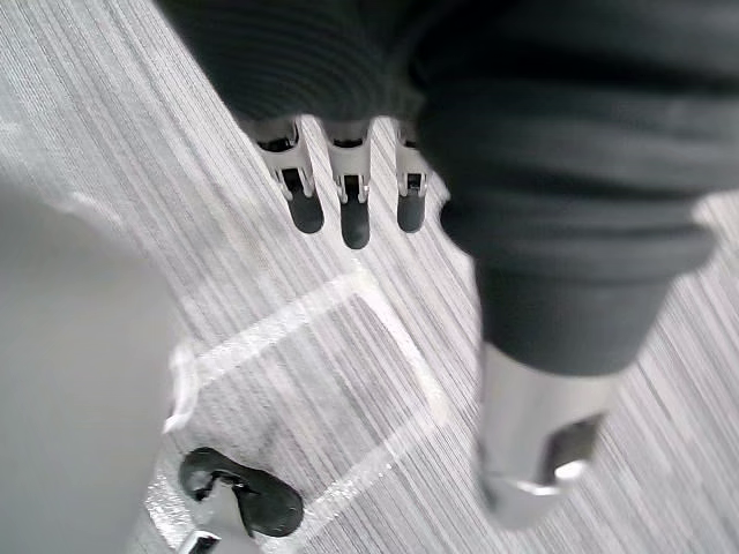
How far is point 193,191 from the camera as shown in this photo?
50.5 centimetres

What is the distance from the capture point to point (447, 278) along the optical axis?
61.7cm

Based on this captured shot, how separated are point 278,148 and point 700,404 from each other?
1050mm

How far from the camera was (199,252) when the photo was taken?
49.4 centimetres

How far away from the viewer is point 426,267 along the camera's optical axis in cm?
60.6

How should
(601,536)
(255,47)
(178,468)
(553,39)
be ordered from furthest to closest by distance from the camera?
(601,536), (178,468), (255,47), (553,39)

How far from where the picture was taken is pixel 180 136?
510 mm

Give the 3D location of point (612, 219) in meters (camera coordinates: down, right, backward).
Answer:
(-0.015, 0.053, -0.079)

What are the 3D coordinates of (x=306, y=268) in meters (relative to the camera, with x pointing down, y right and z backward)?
(-0.029, -0.114, -0.541)

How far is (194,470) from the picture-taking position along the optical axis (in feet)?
1.492

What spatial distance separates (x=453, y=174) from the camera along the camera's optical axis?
0.084 metres

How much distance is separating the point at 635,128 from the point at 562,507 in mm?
752

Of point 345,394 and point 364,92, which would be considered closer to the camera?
point 364,92

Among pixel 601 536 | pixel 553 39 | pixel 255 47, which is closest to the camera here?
pixel 553 39

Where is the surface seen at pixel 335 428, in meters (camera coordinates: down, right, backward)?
(0.215, -0.067, -0.526)

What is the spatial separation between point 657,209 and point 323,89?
0.088m

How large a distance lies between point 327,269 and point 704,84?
1.669 ft

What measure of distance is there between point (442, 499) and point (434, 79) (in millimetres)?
628

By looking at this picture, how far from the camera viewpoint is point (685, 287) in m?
0.823

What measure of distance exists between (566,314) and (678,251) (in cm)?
2.9

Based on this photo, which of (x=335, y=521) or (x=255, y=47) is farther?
(x=335, y=521)

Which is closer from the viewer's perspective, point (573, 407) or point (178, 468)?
point (573, 407)

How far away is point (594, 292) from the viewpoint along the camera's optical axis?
0.304ft
